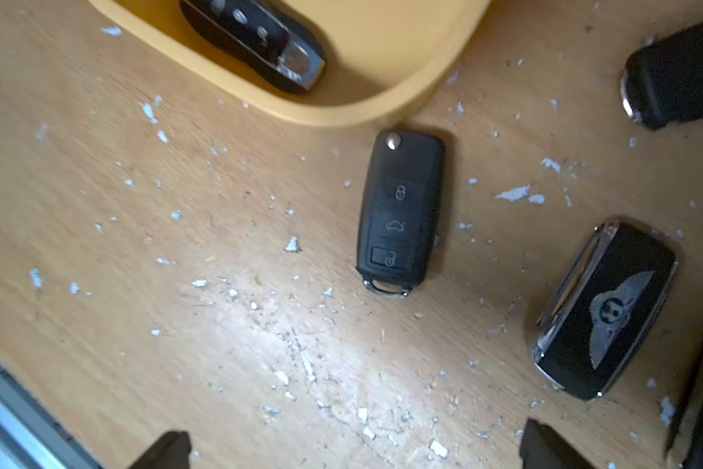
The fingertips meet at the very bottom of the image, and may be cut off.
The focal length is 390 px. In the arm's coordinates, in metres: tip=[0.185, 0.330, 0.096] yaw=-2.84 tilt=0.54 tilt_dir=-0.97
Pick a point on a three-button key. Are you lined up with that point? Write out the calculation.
Three-button key: pixel (400, 213)
Spot straight below the gripper: (382, 351)
Gap right in the picture ≈ 0.009 m
Gap up in the picture ≈ 0.060 m
Picture right, in the arm's axes = (cos(yaw), sin(yaw)) = (cos(-2.84), sin(-2.84)) = (-0.955, -0.297)
Picture up, in the arm's axes = (-sin(yaw), cos(yaw)) = (0.297, -0.955)
Move = gap right × picture right + gap up × picture up = 0.009 × (-0.955, -0.297) + 0.060 × (0.297, -0.955) = (0.009, -0.060) m
Goal = tip + move = (0.185, 0.330) + (0.009, -0.060) = (0.194, 0.270) m
Distance to move = √(0.009² + (-0.060)²) = 0.061 m
Lined up (within 0.02 m)? 0.061 ≥ 0.02, so no
